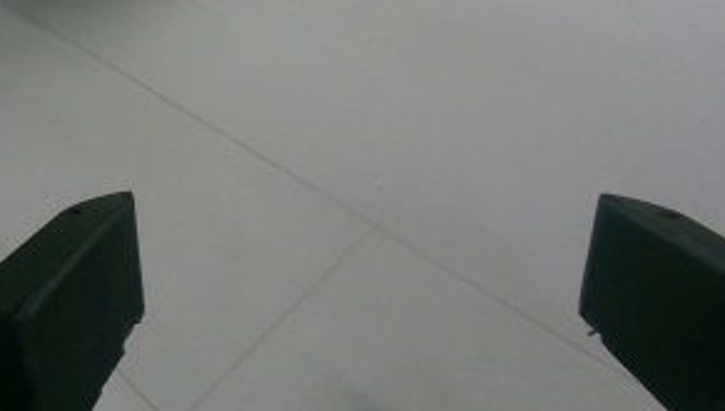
(1) How far apart, point to point, are the surface at (x=110, y=21) and the surface at (x=584, y=188) in cm? Reply in plain English.
Solution: It comes to 25.3 centimetres.
(2) please estimate depth for the surface at (x=584, y=188)
I need it in cm. Reply in plain English.
Solution: It's about 21.3 centimetres away.
(3) What's the depth of the surface at (x=110, y=21) in this frame in cm? Reply in plain English.
Solution: It's 28.6 centimetres away.
